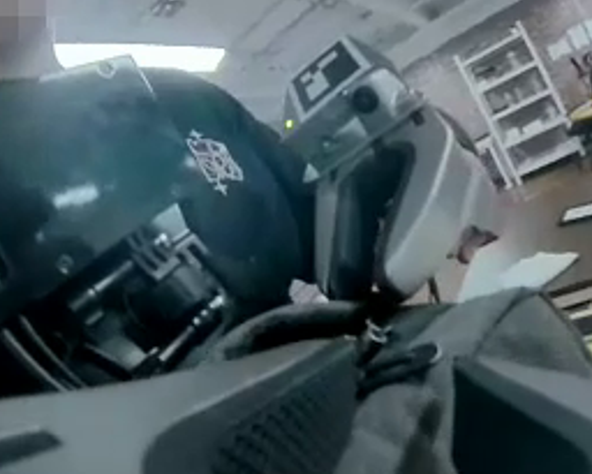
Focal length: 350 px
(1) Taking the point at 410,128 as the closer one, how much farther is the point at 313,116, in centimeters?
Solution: Around 3.7 cm deeper.
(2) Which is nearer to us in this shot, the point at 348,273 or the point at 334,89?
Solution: It's the point at 348,273.
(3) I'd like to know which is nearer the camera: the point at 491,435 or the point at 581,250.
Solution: The point at 491,435 is nearer the lens.
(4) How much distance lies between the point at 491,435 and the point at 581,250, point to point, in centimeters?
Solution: It comes to 100.9 cm.
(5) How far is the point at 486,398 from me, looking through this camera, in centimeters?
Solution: Close to 8.5 cm.
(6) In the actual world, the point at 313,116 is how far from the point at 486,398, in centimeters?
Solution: Around 18.1 cm.
